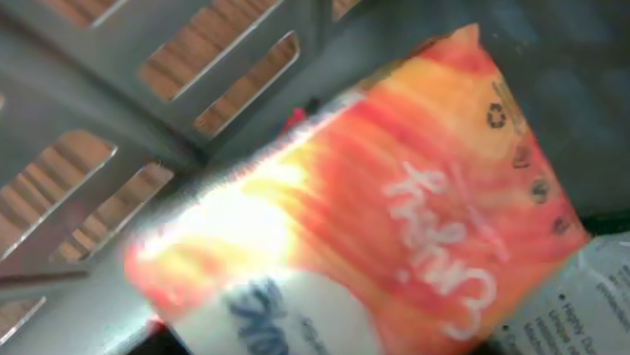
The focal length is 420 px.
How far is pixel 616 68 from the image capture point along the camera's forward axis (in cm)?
10.5

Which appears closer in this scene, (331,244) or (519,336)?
(331,244)

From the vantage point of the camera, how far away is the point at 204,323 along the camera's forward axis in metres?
0.062

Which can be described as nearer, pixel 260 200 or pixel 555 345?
pixel 260 200

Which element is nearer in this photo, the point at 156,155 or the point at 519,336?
the point at 156,155

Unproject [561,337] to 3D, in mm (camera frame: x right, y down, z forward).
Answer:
(58, 37, 96)

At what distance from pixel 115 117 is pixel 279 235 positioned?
2.8 centimetres

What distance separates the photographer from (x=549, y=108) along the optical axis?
10.6cm

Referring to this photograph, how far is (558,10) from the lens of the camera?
107mm

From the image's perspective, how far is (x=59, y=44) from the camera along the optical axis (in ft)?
0.136

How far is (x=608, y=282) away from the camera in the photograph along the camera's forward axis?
9.7 cm

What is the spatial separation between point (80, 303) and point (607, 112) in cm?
13.5

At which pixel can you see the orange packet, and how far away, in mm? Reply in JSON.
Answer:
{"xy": [373, 227], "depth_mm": 63}

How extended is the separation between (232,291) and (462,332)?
0.038 metres

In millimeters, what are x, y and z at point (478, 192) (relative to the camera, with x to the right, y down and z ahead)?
(26, 2, 66)

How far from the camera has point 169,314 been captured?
0.204ft

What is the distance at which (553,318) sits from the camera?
0.096 metres

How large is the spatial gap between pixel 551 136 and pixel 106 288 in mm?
114
